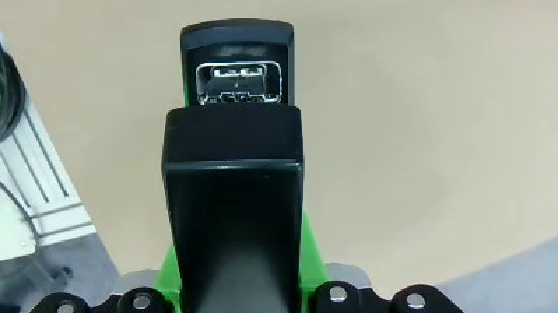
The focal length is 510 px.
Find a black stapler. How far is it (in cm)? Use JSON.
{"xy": [234, 214], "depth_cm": 9.7}
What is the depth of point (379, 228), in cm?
47.0
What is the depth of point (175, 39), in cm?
41.6
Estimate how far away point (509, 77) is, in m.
0.418
